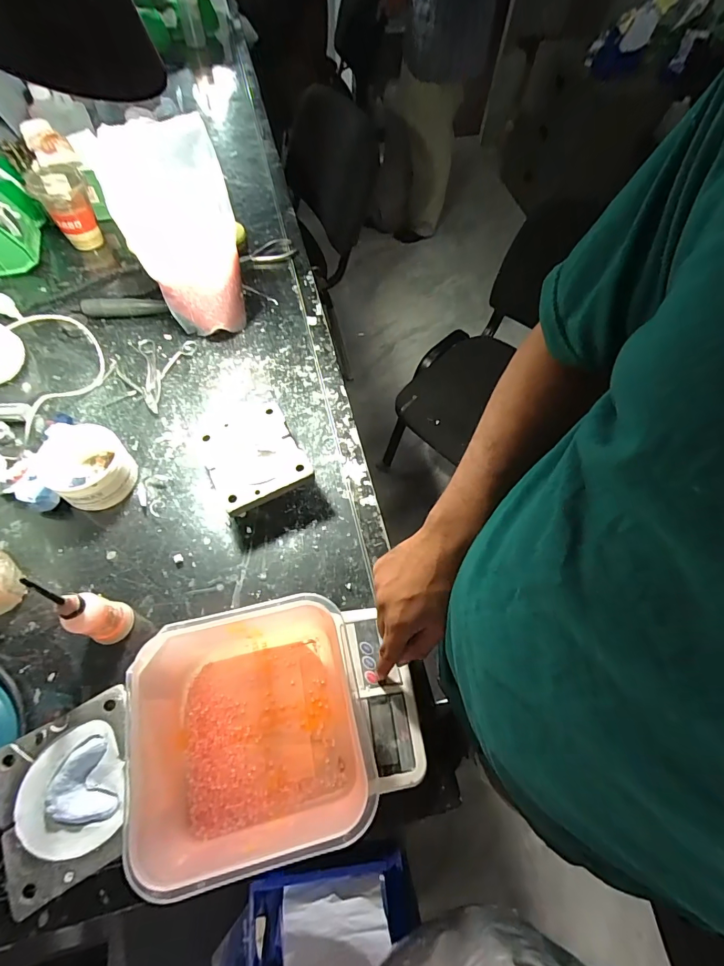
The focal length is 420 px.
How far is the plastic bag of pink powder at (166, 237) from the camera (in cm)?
58.2
